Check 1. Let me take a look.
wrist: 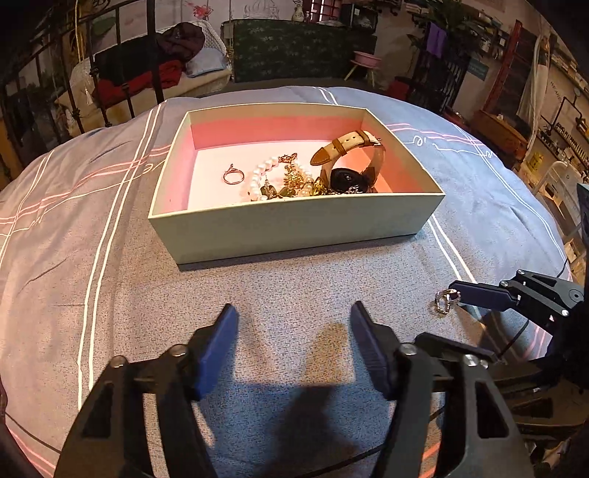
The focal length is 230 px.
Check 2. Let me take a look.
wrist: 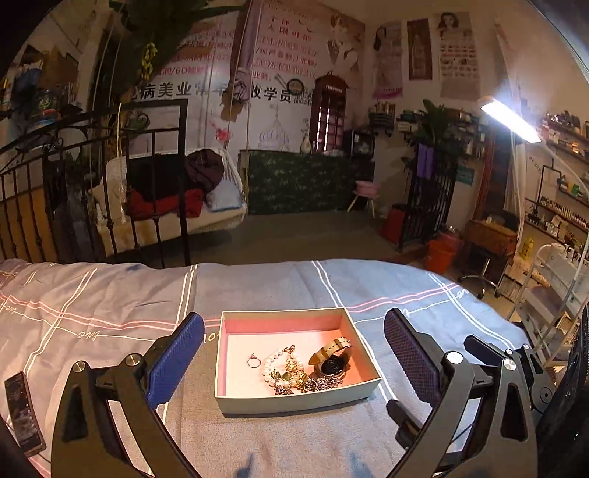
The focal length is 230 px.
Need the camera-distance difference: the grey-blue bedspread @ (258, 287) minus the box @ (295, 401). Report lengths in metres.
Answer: 0.263
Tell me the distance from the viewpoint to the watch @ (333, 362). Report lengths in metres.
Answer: 0.300
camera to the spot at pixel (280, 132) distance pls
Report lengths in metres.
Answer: 2.709
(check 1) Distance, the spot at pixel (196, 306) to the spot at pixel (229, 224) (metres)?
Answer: 0.055
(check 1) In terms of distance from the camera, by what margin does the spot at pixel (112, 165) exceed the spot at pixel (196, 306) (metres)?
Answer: 0.096
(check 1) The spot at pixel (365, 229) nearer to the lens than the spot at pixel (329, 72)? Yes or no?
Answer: yes
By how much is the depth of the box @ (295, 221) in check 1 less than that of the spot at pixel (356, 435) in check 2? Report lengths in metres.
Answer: 0.064
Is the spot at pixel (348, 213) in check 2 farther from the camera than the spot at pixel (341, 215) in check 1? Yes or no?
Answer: yes
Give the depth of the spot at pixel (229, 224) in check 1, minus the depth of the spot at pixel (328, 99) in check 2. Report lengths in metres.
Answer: -2.609
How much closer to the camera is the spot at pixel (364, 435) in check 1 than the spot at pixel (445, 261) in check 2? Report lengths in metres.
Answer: 1.717
